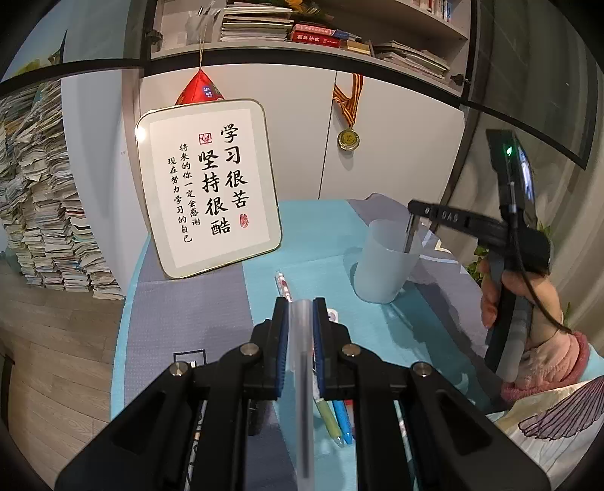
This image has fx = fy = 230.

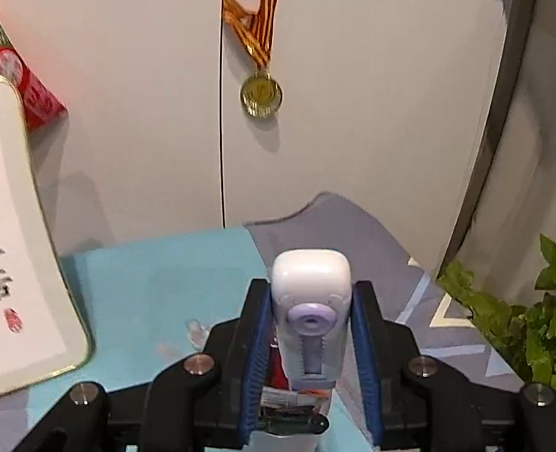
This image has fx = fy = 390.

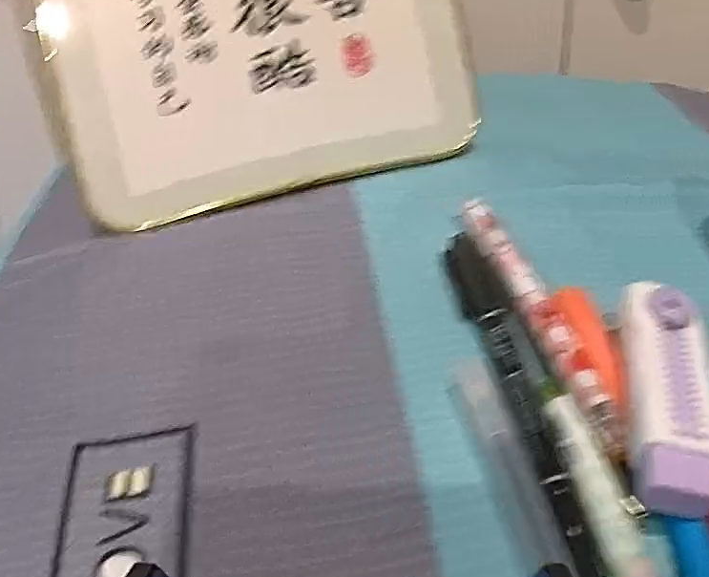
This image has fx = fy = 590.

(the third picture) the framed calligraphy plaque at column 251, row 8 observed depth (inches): 9.7
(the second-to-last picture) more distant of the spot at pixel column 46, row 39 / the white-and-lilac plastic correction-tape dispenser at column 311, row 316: spot at pixel column 46, row 39
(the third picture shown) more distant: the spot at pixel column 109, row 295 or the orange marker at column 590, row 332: spot at pixel column 109, row 295
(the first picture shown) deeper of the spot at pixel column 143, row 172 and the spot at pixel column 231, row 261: spot at pixel column 231, row 261
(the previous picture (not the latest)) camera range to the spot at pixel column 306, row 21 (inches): 19.5
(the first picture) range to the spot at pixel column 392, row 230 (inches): 11.6
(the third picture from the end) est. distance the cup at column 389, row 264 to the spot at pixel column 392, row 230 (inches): 2.2
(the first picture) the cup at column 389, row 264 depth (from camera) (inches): 10.3
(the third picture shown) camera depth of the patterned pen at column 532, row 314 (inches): 7.0
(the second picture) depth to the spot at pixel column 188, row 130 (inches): 21.7
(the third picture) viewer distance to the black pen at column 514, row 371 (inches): 6.5
